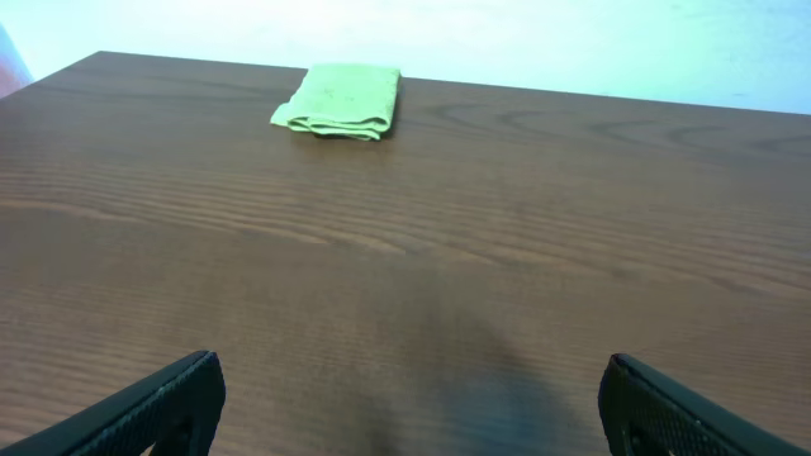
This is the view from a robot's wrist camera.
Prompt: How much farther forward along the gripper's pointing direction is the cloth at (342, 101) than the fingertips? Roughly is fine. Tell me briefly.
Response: 41 centimeters along the approach axis.

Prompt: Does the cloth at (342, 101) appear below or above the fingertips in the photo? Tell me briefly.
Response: In the photo, the cloth at (342, 101) is above the fingertips.

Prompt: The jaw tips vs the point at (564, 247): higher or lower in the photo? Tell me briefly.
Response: In the photo, the jaw tips appear lower than the point at (564, 247).

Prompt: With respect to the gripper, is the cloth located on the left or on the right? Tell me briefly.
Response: I'd say left.

